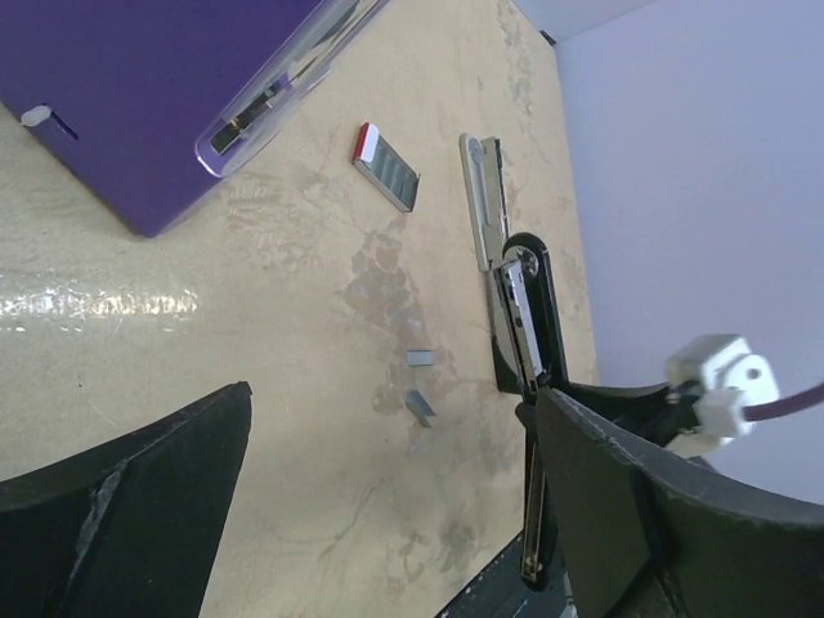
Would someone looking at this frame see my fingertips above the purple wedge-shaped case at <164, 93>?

No.

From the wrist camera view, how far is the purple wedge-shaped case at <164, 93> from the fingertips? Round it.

Estimated at 6 in.

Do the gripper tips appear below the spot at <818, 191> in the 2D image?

Yes.

